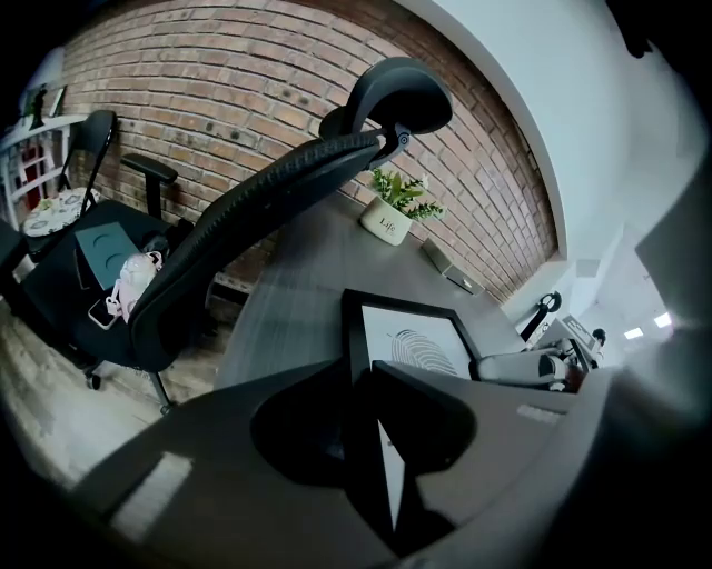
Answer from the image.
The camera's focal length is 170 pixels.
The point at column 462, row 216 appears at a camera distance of 65.7cm.
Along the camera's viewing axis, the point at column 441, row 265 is 50.2cm out.
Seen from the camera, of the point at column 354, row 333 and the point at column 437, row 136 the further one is the point at column 437, row 136.
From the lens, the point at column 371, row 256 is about 28.7cm away.
